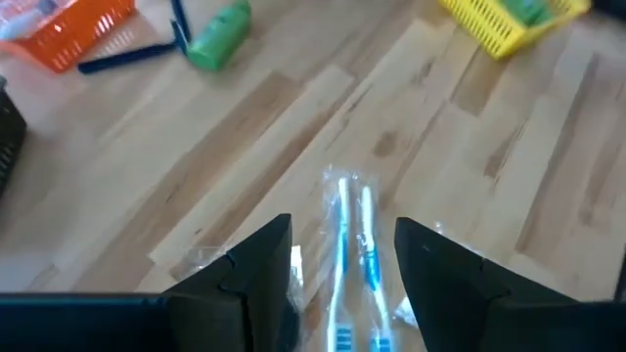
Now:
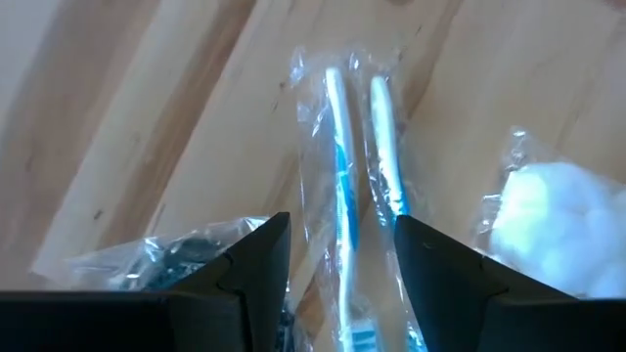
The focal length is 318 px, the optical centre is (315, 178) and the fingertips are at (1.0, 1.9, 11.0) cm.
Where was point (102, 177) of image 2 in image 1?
[207, 211]
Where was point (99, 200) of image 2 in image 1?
[201, 224]
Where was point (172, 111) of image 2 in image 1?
[253, 187]
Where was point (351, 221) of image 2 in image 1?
[344, 255]
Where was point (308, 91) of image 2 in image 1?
[329, 187]
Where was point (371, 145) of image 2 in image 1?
[360, 220]
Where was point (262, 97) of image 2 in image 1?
[304, 187]
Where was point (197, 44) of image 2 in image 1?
[274, 157]
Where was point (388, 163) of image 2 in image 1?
[368, 231]
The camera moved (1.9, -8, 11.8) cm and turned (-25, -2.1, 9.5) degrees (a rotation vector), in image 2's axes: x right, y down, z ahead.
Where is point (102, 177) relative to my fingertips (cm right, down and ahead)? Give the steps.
In image 1: (207, 211)
Lens distortion: small
With the camera's turn undone = (207, 211) rotated by (25, 2.1, -9.5) degrees = (211, 87)
Parallax in x = 211 − 102 = 109 px
Pixels from centre = 211 − 315 = -104 px
Depth = (focal length × move right − pixels from centre × move ahead) ÷ parallax = (318 × 1.9 − (-104) × 11.8) ÷ 109 = (604.2 − (-1227.2)) ÷ 109 = 1831.4 ÷ 109 = 16.8 cm
Right of the camera ≈ -11.4 cm
Down from the camera ≈ 0.0 cm
From the fingertips = (right, down, depth) − fingertips = (-11.4, 0.0, 16.8) − (1.0, 1.9, 11.0) = (-12.4, -1.9, 5.8) cm
Between the fingers? no
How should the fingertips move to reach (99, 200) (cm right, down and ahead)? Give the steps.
In image 1: (201, 224)
Lens distortion: small
With the camera's turn undone = (201, 224) rotated by (25, 2.1, -9.5) degrees = (209, 101)
Parallax in x = 209 − 99 = 110 px
Pixels from centre = 209 − 315 = -106 px
Depth = (focal length × move right − pixels from centre × move ahead) ÷ parallax = (318 × 1.9 − (-106) × 11.8) ÷ 110 = (604.2 − (-1250.8)) ÷ 110 = 1855 ÷ 110 = 16.9 cm
Right of the camera ≈ -11.7 cm
Down from the camera ≈ 1.2 cm
From the fingertips = (right, down, depth) − fingertips = (-11.7, 1.2, 16.9) − (1.0, 1.9, 11.0) = (-12.7, -0.7, 5.9) cm
Between the fingers? no
